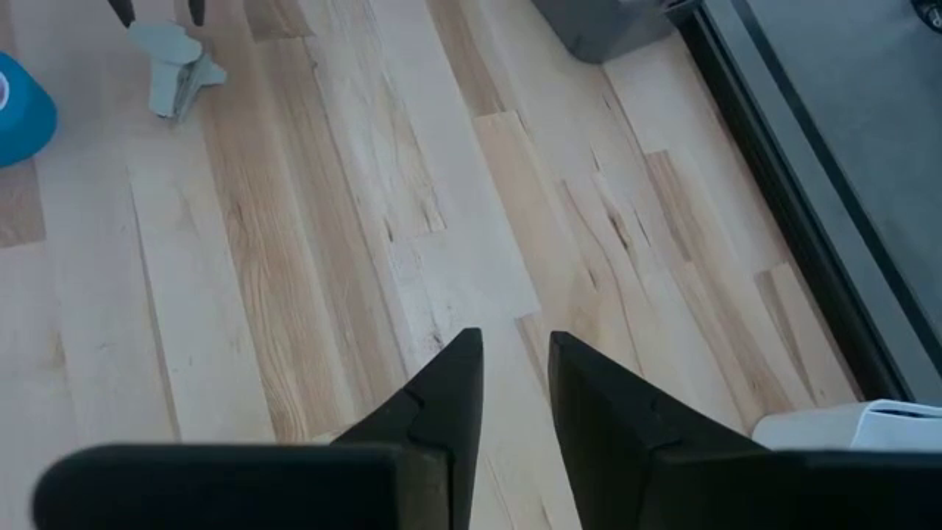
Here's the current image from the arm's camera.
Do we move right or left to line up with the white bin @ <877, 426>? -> right
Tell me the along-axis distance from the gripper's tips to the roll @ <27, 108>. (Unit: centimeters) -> 17.6 centimeters
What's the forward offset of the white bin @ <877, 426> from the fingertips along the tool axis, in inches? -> 5.7 inches
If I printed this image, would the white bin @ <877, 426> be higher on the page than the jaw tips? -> no
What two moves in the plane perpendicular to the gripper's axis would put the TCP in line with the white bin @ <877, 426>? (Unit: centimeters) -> right 24.0 centimeters / down 14.0 centimeters
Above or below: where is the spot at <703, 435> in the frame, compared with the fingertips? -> below
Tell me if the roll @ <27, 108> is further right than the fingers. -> no
